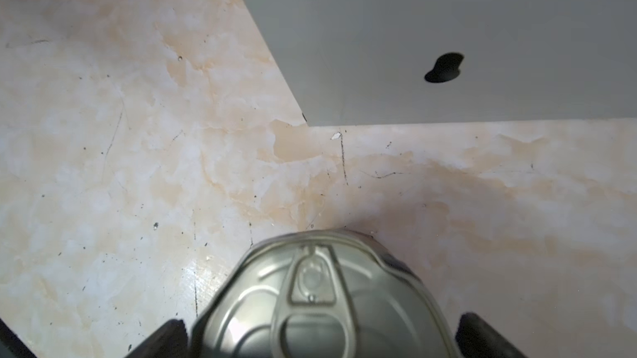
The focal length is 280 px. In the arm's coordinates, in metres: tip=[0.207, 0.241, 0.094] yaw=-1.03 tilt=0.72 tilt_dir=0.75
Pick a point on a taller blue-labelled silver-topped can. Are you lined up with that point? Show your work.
Taller blue-labelled silver-topped can: at (322, 342)
Going straight down, the gripper lands at: (317, 329)
Offset right in the picture ≈ 0.005 m
Offset up in the picture ≈ 0.004 m
Picture right, in the arm's axes = (cos(yaw), sin(yaw)) = (cos(-1.03), sin(-1.03)) = (0.515, -0.857)
Picture up, in the arm's axes = (-sin(yaw), cos(yaw)) = (0.857, 0.515)
Move = offset right * picture right + offset up * picture up = 0.005 * (0.515, -0.857) + 0.004 * (0.857, 0.515) = (0.006, -0.002) m
Goal = tip + move = (0.207, 0.241) + (0.006, -0.002) = (0.213, 0.239) m
Length of the move = sqrt(0.006^2 + (-0.002)^2) = 0.006 m
Lined up (within 0.02 m)? 0.006 < 0.02, so yes
